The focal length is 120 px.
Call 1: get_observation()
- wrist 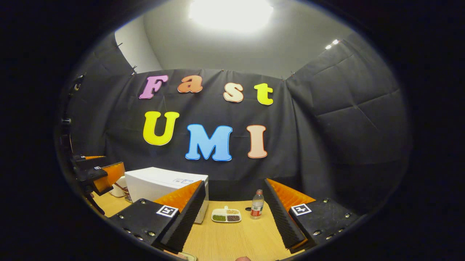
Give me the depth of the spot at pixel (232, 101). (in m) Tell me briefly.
It's roughly 0.944 m from the lens.
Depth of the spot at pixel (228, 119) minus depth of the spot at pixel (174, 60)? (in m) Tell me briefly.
Estimated -0.960 m.
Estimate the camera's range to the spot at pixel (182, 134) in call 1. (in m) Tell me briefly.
Estimated at 0.845 m.
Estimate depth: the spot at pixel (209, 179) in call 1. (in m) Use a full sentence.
The spot at pixel (209, 179) in call 1 sits about 0.774 m away.
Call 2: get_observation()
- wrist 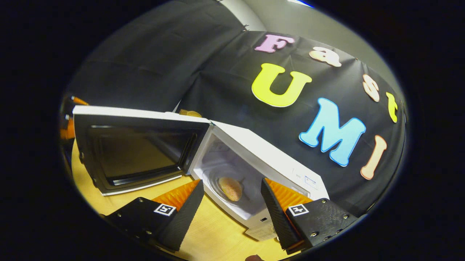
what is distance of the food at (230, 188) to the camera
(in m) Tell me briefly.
Close to 0.337 m.
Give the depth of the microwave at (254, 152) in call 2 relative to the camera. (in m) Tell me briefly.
Roughly 0.258 m.
